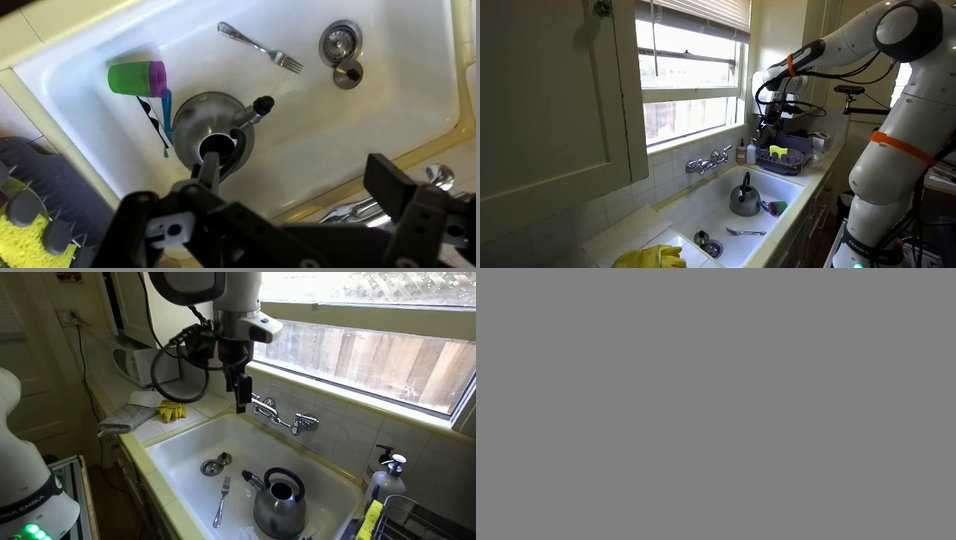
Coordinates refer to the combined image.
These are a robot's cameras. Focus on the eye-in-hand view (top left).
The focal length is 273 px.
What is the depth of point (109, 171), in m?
0.522
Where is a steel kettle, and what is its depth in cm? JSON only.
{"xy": [194, 119], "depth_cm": 58.6}
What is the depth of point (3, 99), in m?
0.423
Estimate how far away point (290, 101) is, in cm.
68.5
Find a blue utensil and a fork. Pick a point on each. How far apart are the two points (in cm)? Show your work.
Blue utensil: at (166, 111), depth ≈ 64.0 cm
Fork: at (256, 46), depth ≈ 62.1 cm
Gap across the image ≈ 25.5 cm
Depth gap = 64.0 - 62.1 = 1.9 cm
Straight-line distance = sqrt(gap across the image^2 + depth gap^2) = sqrt(25.5^2 + 1.9^2) = 25.6 cm
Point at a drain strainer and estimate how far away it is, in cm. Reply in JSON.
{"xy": [339, 43], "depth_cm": 65.1}
